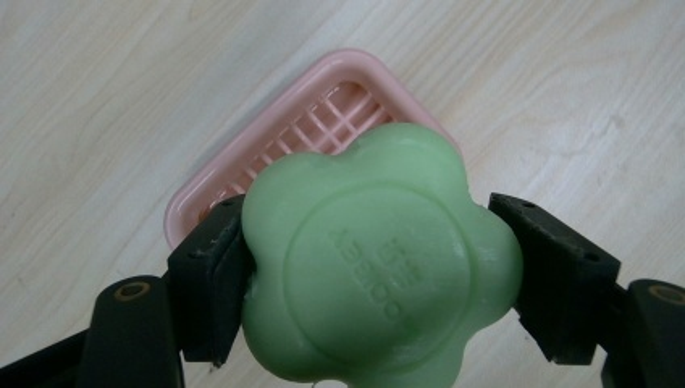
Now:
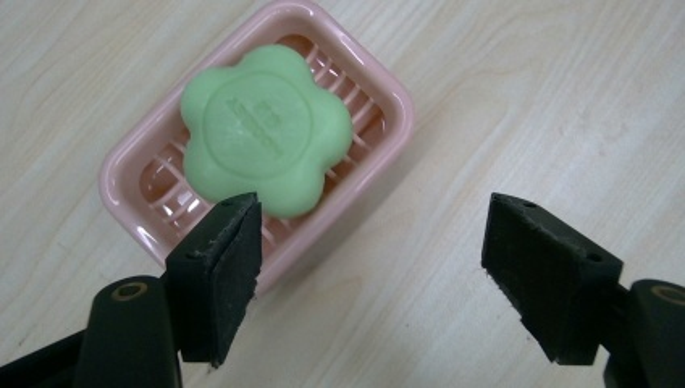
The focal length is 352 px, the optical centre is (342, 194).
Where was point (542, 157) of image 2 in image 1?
[578, 207]
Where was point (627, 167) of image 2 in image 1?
[662, 220]
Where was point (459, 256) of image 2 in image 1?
hidden
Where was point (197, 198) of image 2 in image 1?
hidden
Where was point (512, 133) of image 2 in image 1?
[552, 182]
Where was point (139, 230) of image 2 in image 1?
hidden
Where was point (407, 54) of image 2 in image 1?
[454, 99]
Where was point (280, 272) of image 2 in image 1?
hidden
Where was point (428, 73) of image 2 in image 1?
[474, 120]
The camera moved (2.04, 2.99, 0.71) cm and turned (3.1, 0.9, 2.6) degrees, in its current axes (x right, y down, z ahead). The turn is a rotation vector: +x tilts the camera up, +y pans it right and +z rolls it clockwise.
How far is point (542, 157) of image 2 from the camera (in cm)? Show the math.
Match in image 1: (578, 207)
Lens distortion: small
Corrected for the turn = (578, 207) rotated by (-3.1, -0.9, -2.6) degrees = (571, 215)
Disparity in y = 215 - 157 = 58 px
Pixels from centre = 215 - 194 = 21 px
Depth = (focal length * move down - pixels from centre * move ahead) / disparity = (352 * 2.99 - 21 * 0.71) / 58 = (1052.48 - 14.91) / 58 = 1037.57 / 58 = 17.9 cm
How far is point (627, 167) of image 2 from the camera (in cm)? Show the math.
Match in image 1: (662, 220)
Lens distortion: small
Corrected for the turn = (662, 220) rotated by (-3.1, -0.9, -2.6) degrees = (655, 224)
Disparity in y = 224 - 167 = 57 px
Pixels from centre = 224 - 194 = 30 px
Depth = (focal length * move down - pixels from centre * move ahead) / disparity = (352 * 2.99 - 30 * 0.71) / 57 = (1052.48 - 21.3) / 57 = 1031.18 / 57 = 18.1 cm
